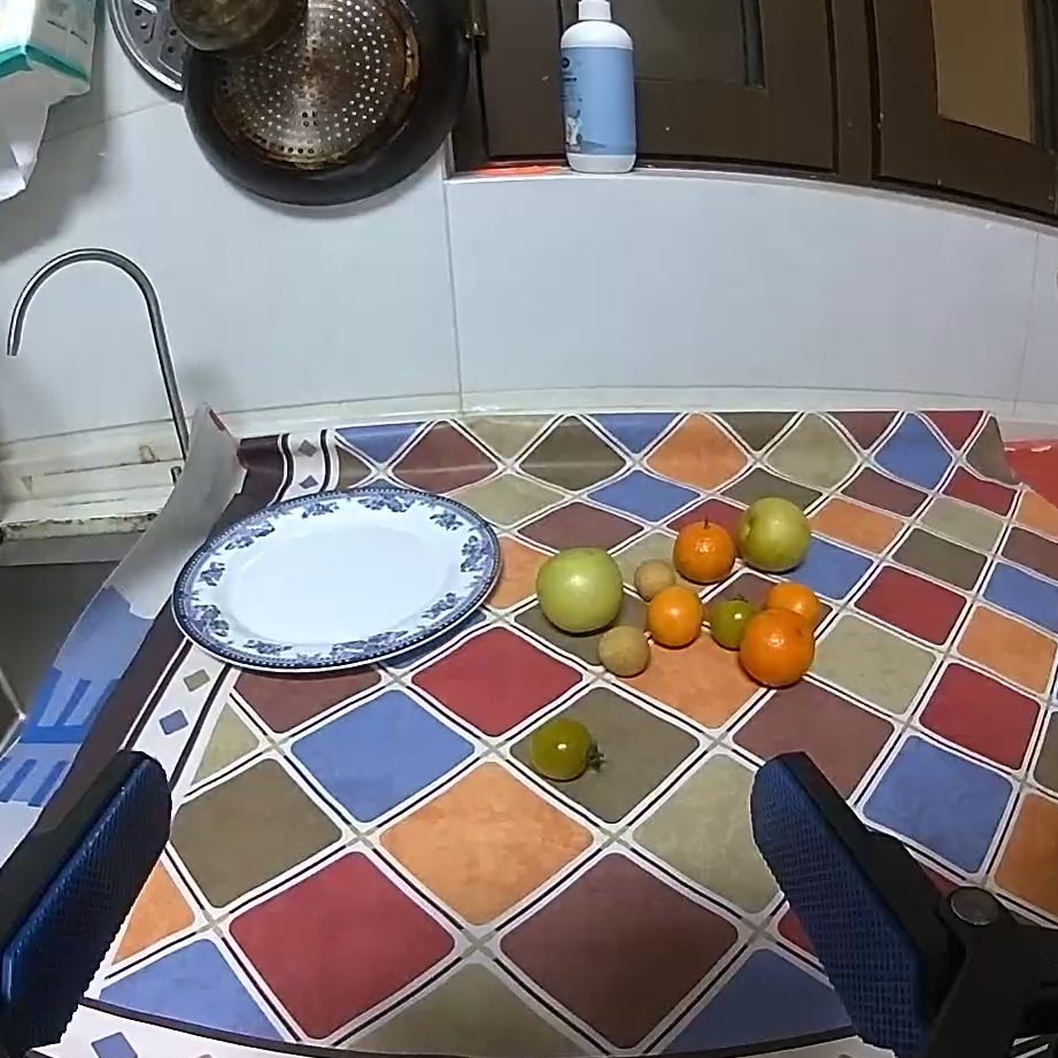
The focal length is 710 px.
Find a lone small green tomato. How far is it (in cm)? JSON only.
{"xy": [564, 748], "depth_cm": 30.6}
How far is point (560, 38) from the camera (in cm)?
49.8
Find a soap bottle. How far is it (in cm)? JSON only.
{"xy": [599, 82], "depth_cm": 46.7}
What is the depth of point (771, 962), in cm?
21.7
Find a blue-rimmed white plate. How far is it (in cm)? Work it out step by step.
Pixel: (340, 581)
Endpoints: (176, 615), (498, 547)
Size in pixels = √((498 - 176)² + (615 - 547)²) = 329 px
Physical size ≈ 21.7 cm
Depth = focal length · physical size / size in pixels = 710 · 21.7 / 329 = 46.8 cm
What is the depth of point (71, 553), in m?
0.58
